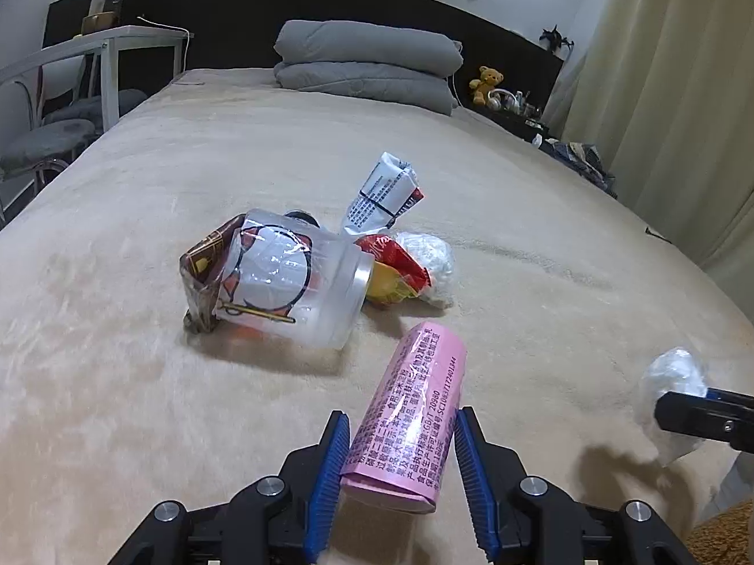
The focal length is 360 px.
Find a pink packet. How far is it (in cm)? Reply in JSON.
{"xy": [394, 465], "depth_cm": 9.5}
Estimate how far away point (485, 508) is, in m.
0.075
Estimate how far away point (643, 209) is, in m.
1.340
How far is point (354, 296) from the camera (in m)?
0.175
